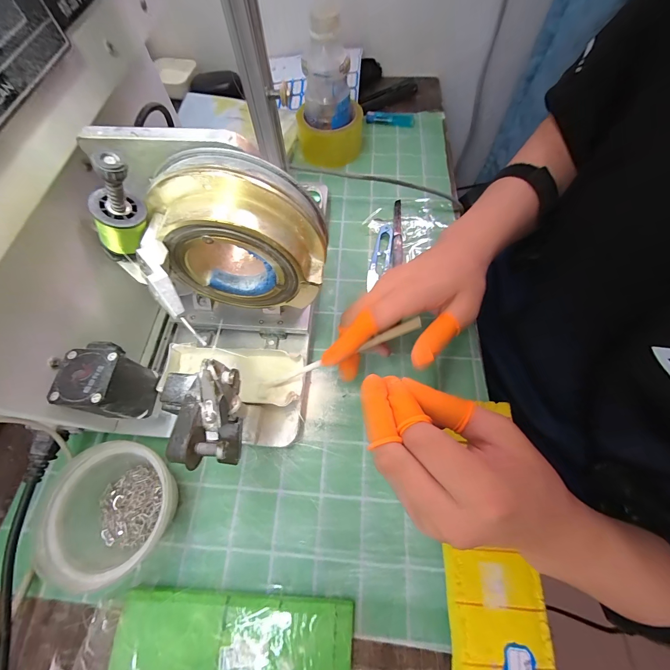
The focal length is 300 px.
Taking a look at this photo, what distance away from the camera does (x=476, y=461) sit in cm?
16.4

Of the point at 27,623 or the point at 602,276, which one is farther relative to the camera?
the point at 602,276

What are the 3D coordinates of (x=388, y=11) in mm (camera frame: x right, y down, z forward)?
(87, -526, 492)

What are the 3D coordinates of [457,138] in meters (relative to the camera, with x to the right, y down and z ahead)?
(0.262, -0.419, 0.646)

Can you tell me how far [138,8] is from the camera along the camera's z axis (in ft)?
0.79

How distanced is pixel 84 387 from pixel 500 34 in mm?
778

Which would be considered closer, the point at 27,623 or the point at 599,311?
the point at 27,623

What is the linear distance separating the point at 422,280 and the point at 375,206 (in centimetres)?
22.4

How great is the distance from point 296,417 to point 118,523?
0.562 feet

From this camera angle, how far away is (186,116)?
51.0 cm

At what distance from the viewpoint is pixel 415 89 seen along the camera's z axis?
0.53 metres

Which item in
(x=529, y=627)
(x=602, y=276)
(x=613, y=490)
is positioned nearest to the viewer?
(x=529, y=627)

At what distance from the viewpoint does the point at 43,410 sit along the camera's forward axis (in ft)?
0.71

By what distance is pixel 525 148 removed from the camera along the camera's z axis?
0.34 metres

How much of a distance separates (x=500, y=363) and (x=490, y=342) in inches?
1.06

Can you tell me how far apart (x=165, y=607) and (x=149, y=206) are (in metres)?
0.30

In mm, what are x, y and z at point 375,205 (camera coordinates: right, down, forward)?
(58, -184, 430)

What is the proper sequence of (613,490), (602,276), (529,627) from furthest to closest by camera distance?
(602,276) → (613,490) → (529,627)

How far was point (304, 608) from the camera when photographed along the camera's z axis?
0.24 meters

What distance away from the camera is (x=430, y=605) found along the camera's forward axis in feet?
0.80

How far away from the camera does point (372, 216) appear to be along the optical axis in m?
0.42

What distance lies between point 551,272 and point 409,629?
374 mm

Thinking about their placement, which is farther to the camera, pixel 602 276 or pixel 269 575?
pixel 602 276
